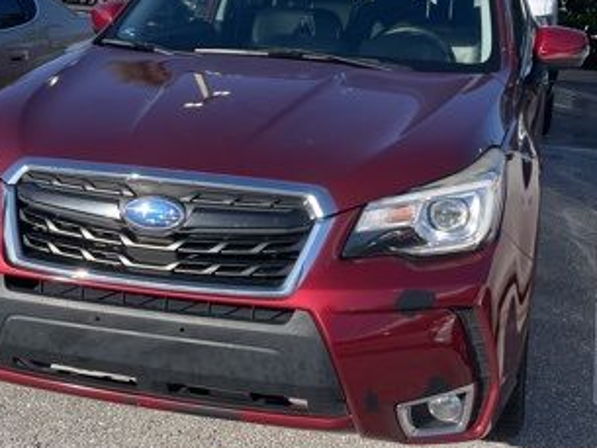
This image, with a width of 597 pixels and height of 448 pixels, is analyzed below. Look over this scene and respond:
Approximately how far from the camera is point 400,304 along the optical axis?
272 centimetres

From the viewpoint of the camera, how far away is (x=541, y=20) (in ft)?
28.4

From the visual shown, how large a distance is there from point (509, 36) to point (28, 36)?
3.27m

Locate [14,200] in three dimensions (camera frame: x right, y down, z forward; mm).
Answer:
(-792, -67, 2936)

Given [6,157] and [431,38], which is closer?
[6,157]

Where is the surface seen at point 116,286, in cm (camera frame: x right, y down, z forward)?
(-49, 16, 282)

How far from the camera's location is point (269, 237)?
9.10ft

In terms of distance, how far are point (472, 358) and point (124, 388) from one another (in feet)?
3.13

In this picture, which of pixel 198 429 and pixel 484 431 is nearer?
pixel 484 431

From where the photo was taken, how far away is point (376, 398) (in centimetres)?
278

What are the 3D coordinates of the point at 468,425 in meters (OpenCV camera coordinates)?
(0.46, 0.54, 2.88)

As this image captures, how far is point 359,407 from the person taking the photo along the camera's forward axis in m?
2.79

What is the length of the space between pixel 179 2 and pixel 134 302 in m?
1.87

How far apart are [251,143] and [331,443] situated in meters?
1.11

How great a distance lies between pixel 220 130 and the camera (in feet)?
9.91

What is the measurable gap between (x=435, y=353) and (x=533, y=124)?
1821 millimetres

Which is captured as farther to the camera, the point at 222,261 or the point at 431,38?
the point at 431,38

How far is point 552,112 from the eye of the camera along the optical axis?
373 inches

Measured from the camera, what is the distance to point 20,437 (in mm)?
3450

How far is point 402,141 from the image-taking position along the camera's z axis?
9.82ft

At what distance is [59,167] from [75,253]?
0.24 metres
